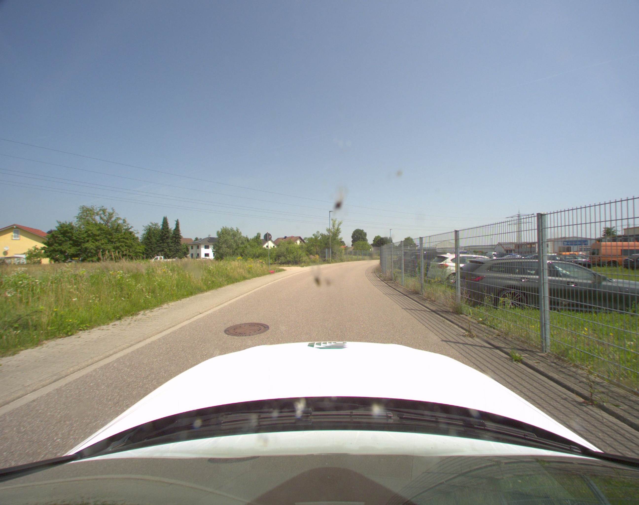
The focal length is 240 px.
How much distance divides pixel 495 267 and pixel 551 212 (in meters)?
1.48

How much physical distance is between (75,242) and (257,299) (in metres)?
58.7

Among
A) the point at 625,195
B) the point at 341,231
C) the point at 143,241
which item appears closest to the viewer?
the point at 625,195

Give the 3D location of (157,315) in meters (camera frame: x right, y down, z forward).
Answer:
(-3.88, 1.48, 5.56)

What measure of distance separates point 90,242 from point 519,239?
215ft

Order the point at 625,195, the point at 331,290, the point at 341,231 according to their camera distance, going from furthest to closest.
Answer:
the point at 341,231 > the point at 331,290 > the point at 625,195

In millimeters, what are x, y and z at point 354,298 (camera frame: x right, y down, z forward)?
(1009, 1571, 7936)

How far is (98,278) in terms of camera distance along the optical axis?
638 cm

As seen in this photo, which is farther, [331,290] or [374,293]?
[331,290]

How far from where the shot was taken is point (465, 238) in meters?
5.72

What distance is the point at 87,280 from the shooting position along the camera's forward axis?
5.84m

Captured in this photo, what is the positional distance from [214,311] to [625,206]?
288 inches

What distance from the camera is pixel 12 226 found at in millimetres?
53036

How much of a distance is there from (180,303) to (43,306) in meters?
2.69

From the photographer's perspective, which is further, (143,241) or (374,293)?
(143,241)

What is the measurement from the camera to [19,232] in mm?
54278

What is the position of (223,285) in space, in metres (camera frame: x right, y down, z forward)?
(-4.32, 1.46, 10.28)

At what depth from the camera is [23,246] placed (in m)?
54.5

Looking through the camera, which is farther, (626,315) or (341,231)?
(341,231)

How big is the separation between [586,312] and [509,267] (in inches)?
128

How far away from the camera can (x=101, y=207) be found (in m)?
64.5

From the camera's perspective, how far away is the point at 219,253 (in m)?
56.0

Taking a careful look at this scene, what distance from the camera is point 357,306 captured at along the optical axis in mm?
6788
